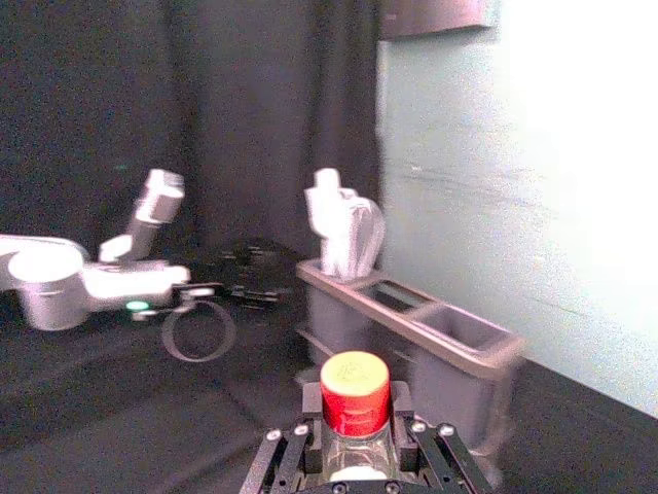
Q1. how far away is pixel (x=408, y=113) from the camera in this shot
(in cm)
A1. 97.4

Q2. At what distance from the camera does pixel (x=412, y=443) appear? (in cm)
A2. 13.1

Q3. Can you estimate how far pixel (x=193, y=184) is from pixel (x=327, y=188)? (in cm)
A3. 57.2

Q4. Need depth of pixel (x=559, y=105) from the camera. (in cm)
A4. 72.3

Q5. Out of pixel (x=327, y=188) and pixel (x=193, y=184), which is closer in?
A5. pixel (x=327, y=188)

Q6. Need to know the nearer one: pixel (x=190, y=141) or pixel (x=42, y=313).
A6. pixel (x=42, y=313)

